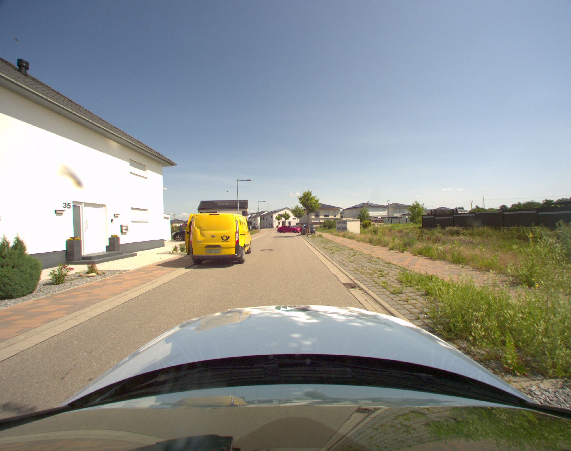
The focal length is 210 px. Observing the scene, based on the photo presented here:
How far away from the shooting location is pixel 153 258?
9735 millimetres

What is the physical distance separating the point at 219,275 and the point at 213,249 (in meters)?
1.48

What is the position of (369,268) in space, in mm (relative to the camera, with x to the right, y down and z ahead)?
(2614, 1428, 6982)

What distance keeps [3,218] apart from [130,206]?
5305 mm

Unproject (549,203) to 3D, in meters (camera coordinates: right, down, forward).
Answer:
(26.78, -2.09, 22.05)

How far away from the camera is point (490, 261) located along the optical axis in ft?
19.2

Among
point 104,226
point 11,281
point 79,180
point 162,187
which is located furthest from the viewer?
point 162,187

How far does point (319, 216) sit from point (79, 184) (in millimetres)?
59661

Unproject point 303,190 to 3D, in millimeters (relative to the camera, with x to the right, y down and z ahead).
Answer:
(1610, -3981, 25338)

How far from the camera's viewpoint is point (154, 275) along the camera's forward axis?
6.62 meters

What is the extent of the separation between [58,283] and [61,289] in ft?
2.64

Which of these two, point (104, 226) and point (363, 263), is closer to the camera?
point (363, 263)

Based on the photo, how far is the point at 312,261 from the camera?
8.85 metres

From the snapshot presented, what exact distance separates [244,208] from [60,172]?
175 ft

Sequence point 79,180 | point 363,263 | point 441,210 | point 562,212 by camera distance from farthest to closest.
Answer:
point 441,210 > point 562,212 > point 79,180 > point 363,263

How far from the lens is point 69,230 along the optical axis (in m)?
8.36

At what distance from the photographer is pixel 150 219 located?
13.3 m

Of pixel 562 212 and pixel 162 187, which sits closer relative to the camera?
pixel 162 187

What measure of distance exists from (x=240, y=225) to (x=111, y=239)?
6792mm

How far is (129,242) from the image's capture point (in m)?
11.5

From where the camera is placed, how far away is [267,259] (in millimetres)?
9429

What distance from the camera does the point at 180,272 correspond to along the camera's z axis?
23.3 ft

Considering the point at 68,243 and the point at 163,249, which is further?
the point at 163,249
